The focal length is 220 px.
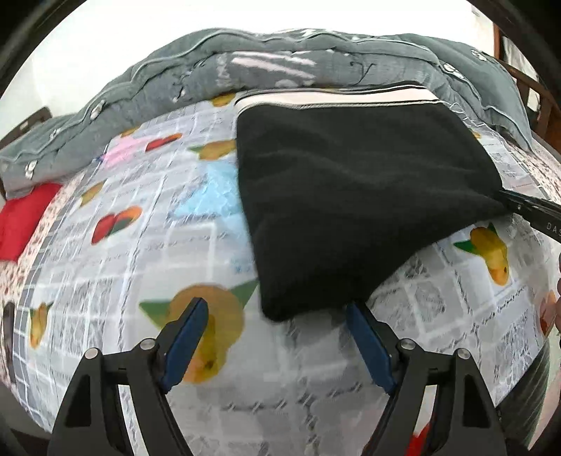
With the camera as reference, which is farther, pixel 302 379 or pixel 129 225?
pixel 129 225

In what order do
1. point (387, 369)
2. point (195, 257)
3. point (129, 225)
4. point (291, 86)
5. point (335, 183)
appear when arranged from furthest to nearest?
point (291, 86), point (129, 225), point (195, 257), point (335, 183), point (387, 369)

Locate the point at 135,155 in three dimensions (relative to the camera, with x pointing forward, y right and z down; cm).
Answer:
(33.2, -27.9, -17.3)

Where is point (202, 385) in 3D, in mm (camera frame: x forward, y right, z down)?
(97, -42, 79)

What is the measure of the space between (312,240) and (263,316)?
51 mm

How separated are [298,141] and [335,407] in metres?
0.200

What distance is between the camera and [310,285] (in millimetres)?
105

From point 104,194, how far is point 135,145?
7.17 inches

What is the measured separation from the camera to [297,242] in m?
0.113

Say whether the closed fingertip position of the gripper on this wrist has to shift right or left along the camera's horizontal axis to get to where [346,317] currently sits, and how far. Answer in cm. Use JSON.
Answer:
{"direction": "right", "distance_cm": 3.8}

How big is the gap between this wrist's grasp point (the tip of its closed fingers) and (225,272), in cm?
3.9

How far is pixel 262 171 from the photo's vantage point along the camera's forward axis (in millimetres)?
165

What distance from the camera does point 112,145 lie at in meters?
0.369

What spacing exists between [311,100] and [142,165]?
0.273 meters

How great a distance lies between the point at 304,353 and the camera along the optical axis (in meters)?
0.105

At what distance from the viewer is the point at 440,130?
0.592 ft

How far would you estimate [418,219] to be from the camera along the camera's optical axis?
98 millimetres

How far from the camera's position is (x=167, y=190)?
21.8 centimetres

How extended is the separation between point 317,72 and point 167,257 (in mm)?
462

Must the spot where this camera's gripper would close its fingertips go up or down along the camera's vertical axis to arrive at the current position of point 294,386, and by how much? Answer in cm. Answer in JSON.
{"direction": "down", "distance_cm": 3.9}

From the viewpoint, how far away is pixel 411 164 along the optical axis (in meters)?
0.152

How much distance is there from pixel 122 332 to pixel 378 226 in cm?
18.0

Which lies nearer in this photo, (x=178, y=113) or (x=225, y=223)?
(x=225, y=223)

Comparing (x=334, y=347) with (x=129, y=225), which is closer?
(x=334, y=347)

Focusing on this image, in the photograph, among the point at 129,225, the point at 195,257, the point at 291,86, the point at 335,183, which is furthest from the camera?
the point at 291,86

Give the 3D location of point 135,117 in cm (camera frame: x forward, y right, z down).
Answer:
(40.2, -37.2, -33.0)

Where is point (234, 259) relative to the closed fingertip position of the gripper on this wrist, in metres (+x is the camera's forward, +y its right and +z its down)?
(0.016, -0.029, -0.024)
